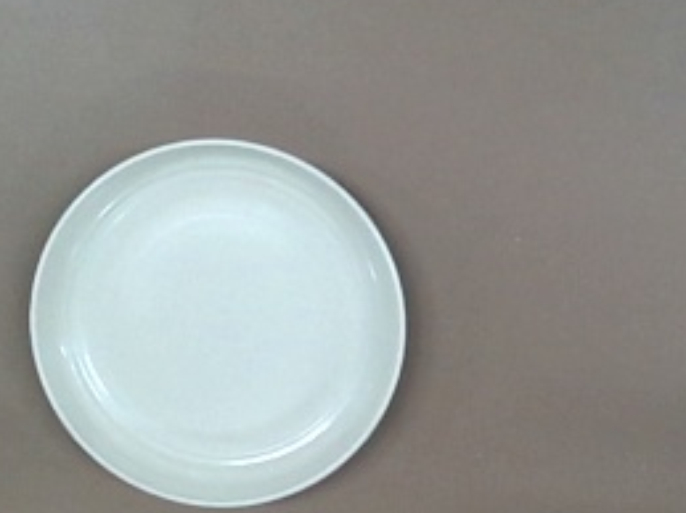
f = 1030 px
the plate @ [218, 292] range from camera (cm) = 56
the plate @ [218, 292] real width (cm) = 20
